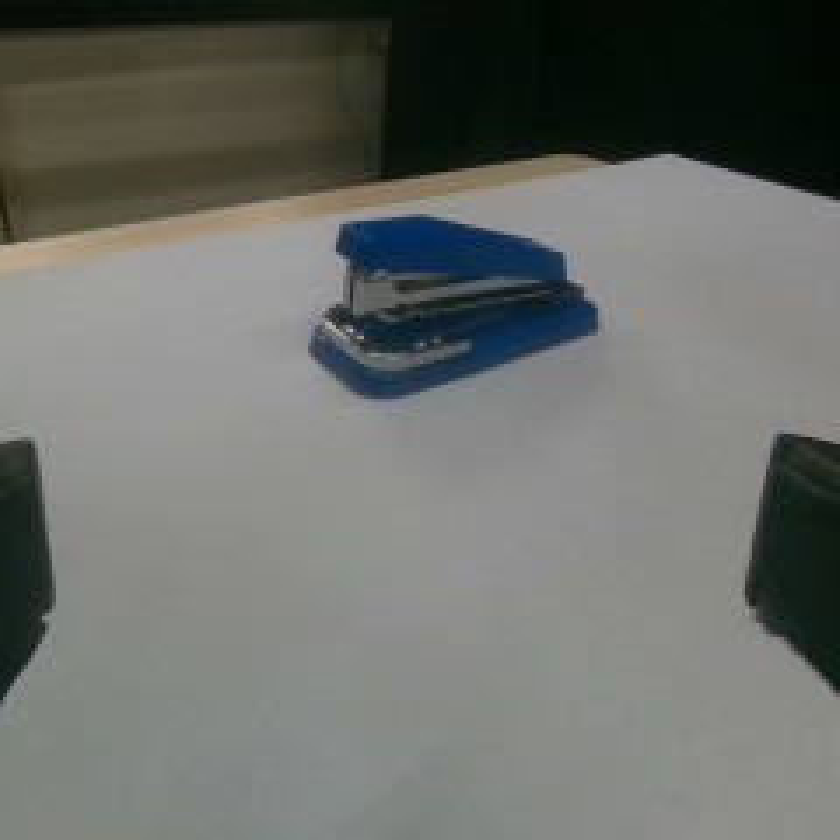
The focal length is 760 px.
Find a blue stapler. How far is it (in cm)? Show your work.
Location: (463, 299)
Opposite edges: (455, 225), (455, 376)
Size in the image = 376 − 225 = 151 px
Actual size ≈ 6.0 cm
Depth = focal length × actual size / size in the image = 760 × 6.0 / 151 = 30.2 cm
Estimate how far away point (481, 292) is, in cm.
32.7
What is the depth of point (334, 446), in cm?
27.2
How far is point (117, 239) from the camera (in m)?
0.498
